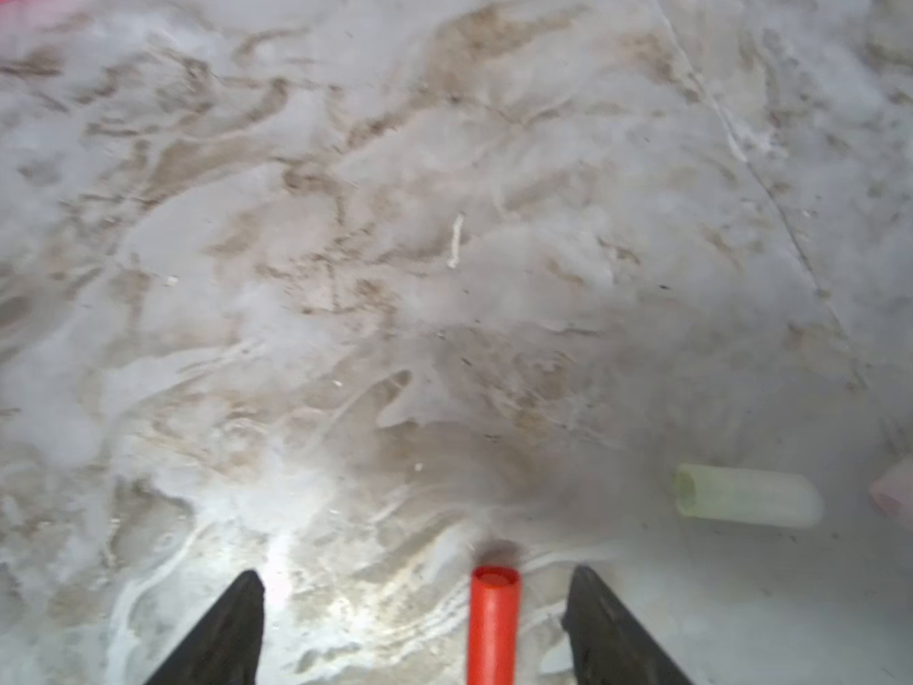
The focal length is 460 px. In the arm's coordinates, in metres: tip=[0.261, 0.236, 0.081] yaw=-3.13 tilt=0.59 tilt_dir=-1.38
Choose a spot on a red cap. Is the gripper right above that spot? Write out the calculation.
Red cap: at (491, 641)
Going straight down, the gripper lands at: (441, 511)
Error right in the picture ≈ 0.017 m
Error up in the picture ≈ -0.033 m
Picture right, in the arm's axes = (cos(yaw), sin(yaw)) = (cos(-3.13), sin(-3.13)) = (-1.000, -0.012)
Picture up, in the arm's axes = (-sin(yaw), cos(yaw)) = (0.012, -1.000)
Move = error right * picture right + error up * picture up = 0.017 * (-1.000, -0.012) + (-0.033) * (0.012, -1.000) = (-0.017, 0.033) m
Goal = tip + move = (0.261, 0.236) + (-0.017, 0.033) = (0.244, 0.269) m
Distance to move = sqrt((-0.017)^2 + 0.033^2) = 0.037 m
Lined up (within 0.02 m)? 0.037 >= 0.02, so no
